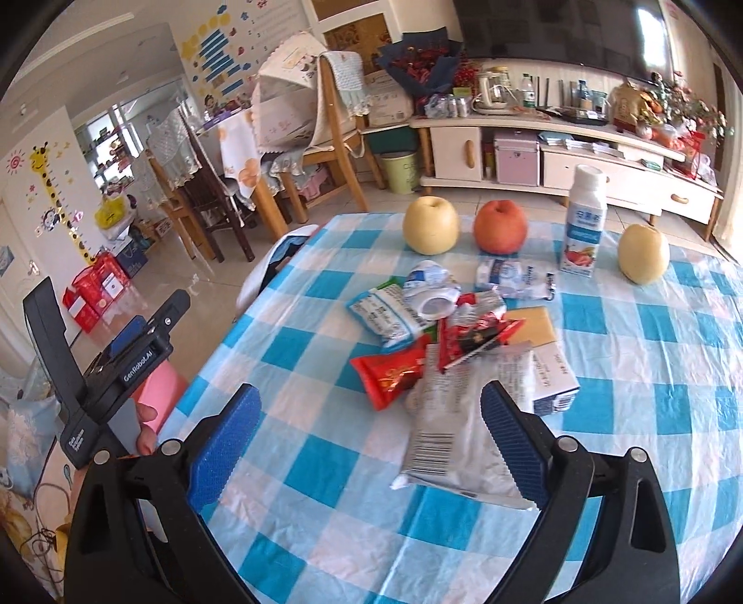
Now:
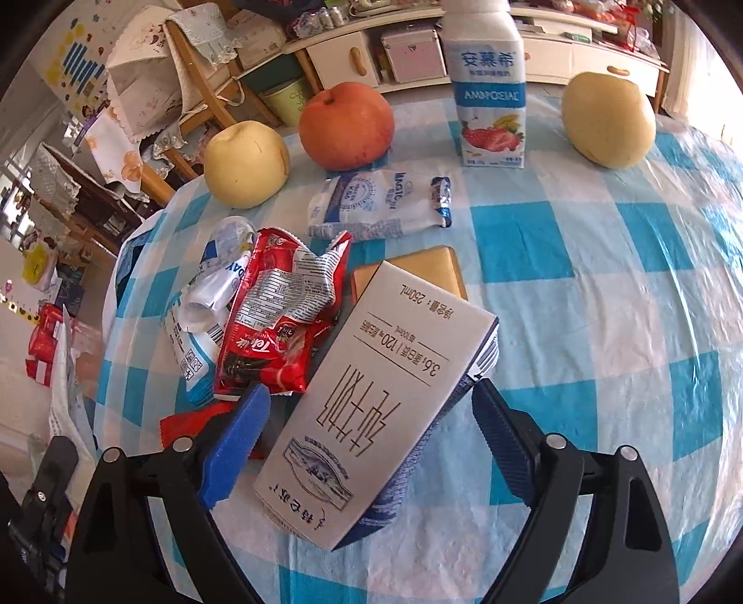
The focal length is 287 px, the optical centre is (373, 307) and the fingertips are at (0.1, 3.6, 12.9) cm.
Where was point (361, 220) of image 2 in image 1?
[511, 286]
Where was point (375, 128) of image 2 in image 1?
[519, 236]
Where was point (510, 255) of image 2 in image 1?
[577, 319]
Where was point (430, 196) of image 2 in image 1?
[546, 282]
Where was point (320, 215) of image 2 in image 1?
[486, 278]
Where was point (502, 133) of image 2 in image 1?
[584, 256]
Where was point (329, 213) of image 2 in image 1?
[492, 278]
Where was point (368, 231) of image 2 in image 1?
[515, 293]
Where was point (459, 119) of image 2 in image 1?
[565, 243]
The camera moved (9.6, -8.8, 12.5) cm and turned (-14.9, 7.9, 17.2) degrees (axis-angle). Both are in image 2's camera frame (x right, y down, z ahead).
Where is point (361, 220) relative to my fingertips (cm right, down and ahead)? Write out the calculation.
In image 1: (511, 286)
Lens distortion: too large to triangulate
Depth ≈ 16.3 cm
Right of the camera ≈ -0.7 cm
Down from the camera ≈ -5.1 cm
Offset = (right, down, depth) − fingertips = (-0.7, -5.1, 16.3) − (0.1, 3.6, 12.9) = (-0.8, -8.7, 3.4) cm
If I closed now, would that point be between the fingertips? no
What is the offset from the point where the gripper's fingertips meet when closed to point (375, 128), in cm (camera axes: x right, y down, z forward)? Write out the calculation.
In image 1: (519, 236)
Lens distortion: too large to triangulate
Depth ≈ 18.2 cm
Right of the camera ≈ 0.1 cm
Down from the camera ≈ -13.2 cm
Offset = (right, down, depth) − fingertips = (0.1, -13.2, 18.2) − (0.1, 3.6, 12.9) = (0.0, -16.8, 5.3) cm
If I closed now, would that point be between the fingertips? no
